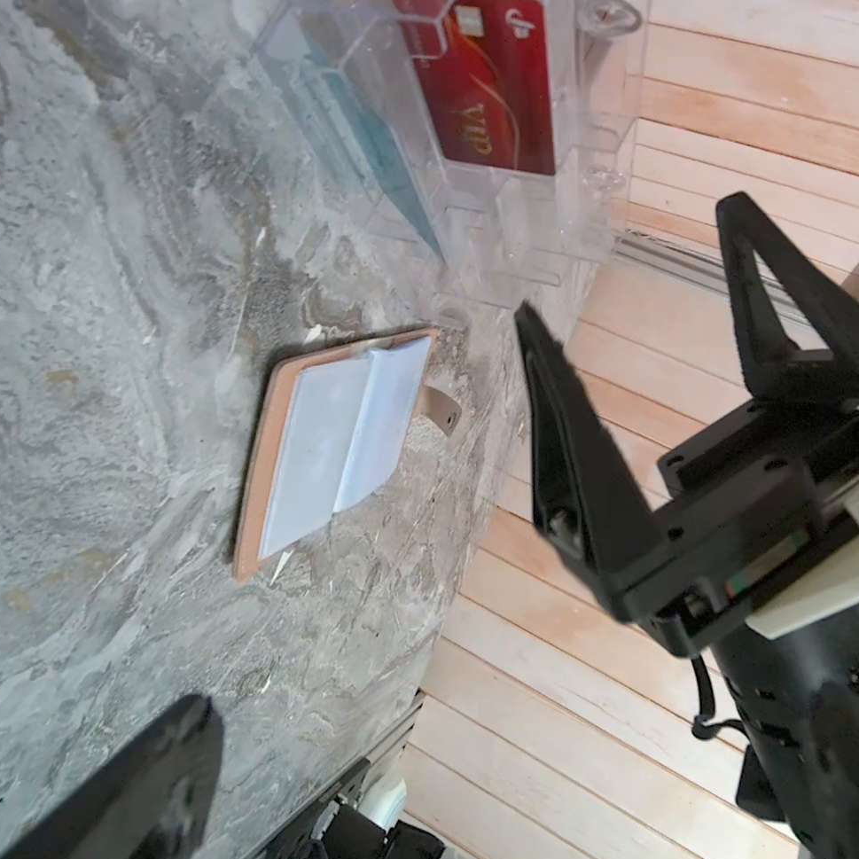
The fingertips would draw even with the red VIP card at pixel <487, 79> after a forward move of 18.5 centimetres.
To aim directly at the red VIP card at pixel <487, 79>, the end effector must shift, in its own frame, up.
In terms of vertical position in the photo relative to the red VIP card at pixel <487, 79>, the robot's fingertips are further down.
